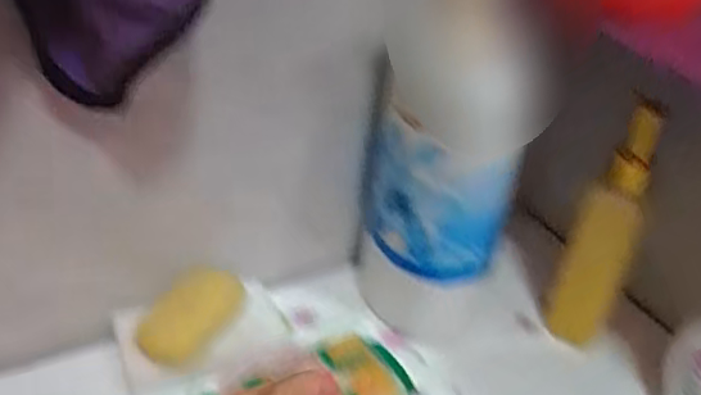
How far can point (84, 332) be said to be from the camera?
49.3 cm

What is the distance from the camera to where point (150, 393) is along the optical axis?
18.60 inches

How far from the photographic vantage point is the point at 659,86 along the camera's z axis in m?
0.458

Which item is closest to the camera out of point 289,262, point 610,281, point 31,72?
point 31,72

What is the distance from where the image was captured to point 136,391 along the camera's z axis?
1.549 feet

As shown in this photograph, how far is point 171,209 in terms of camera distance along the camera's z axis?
1.654 ft

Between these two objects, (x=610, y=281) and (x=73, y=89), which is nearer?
(x=73, y=89)

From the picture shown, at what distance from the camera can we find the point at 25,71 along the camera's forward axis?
1.218 ft

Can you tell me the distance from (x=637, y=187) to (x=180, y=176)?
0.289 meters

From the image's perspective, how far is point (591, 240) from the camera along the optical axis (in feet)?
1.586

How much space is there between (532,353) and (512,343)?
1.5 centimetres

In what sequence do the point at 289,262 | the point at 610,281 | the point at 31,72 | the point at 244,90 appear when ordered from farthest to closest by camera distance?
the point at 289,262 > the point at 610,281 > the point at 244,90 > the point at 31,72

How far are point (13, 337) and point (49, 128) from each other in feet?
0.487

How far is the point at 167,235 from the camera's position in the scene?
51.9cm

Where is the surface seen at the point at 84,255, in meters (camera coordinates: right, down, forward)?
(-0.182, 0.040, 0.510)

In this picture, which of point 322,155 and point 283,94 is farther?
point 322,155

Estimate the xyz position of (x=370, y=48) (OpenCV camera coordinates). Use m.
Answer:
(0.013, -0.095, 0.475)

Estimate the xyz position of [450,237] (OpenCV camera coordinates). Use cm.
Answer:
(6.3, 2.6, 47.3)

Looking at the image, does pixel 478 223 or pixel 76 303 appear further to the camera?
pixel 76 303

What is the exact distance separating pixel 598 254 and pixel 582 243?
1.6cm

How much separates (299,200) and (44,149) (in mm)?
182

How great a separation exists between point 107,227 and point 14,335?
0.088 meters

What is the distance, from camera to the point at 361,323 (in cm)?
53.6
